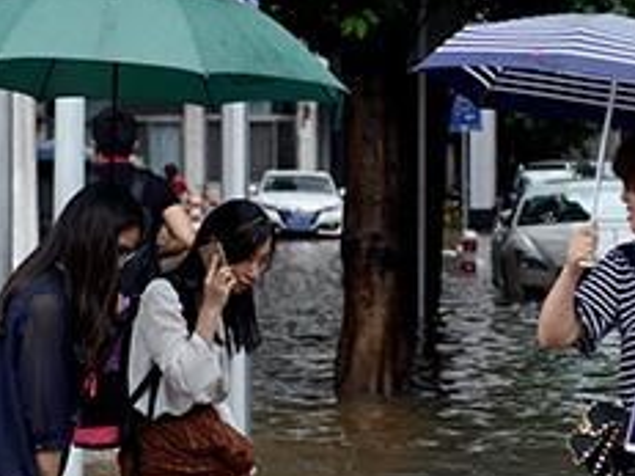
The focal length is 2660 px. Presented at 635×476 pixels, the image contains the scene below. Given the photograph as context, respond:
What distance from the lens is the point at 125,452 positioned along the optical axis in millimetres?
8547

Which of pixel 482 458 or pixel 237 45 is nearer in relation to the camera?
pixel 237 45

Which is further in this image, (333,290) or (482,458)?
(333,290)

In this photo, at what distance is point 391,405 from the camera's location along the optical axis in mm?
16858

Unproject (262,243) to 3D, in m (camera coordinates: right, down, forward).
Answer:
(-0.17, 0.02, 8.19)

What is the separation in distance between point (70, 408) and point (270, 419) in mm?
8644

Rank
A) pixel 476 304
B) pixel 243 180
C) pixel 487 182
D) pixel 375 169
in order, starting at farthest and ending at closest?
pixel 487 182, pixel 476 304, pixel 375 169, pixel 243 180

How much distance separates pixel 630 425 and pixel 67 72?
11.3ft

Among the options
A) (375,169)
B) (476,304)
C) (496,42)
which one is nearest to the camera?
(496,42)

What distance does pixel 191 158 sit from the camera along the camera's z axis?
2347 inches

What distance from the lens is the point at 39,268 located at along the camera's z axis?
748cm

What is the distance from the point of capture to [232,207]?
27.1ft

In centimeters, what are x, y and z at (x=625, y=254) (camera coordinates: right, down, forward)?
(78, 4, 674)

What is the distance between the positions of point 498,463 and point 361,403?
3.18 meters

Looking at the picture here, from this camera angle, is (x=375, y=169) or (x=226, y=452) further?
(x=375, y=169)

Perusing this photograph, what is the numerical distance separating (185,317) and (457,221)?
44672 mm

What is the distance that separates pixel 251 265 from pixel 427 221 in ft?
52.0

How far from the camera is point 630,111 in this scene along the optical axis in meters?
7.69

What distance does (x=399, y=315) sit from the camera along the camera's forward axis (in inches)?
687

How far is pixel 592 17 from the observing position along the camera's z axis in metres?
7.44

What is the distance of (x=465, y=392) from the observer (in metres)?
18.0

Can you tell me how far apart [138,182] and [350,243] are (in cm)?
650

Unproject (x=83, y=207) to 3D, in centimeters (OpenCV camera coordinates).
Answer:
(-66, -8, 747)
